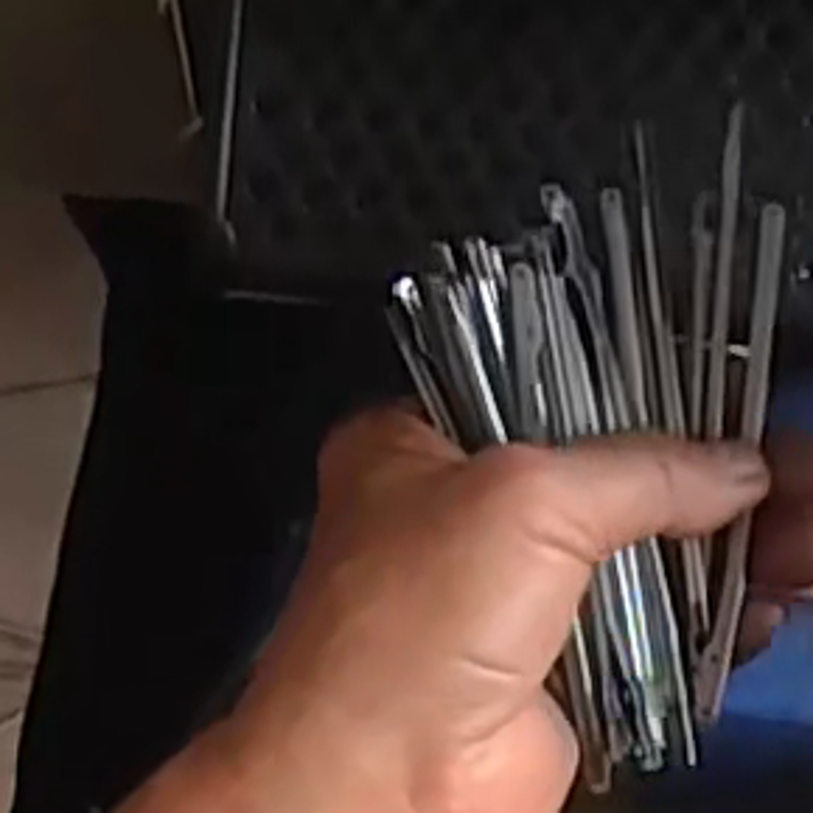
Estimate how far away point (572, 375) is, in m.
0.312
